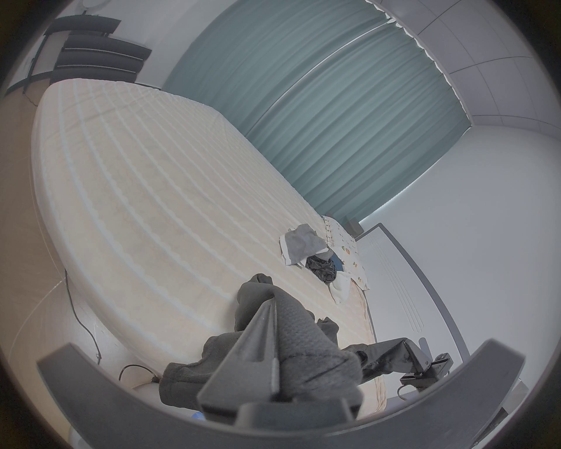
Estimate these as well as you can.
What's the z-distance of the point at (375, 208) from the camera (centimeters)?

Close to 170.8 cm.

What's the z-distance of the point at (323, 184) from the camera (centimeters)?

Close to 169.3 cm.

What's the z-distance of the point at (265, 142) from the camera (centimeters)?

Close to 160.0 cm.

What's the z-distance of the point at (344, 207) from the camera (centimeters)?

Close to 178.5 cm.

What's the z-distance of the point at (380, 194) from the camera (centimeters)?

Close to 162.6 cm.

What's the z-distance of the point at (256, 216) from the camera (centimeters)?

Close to 61.0 cm.

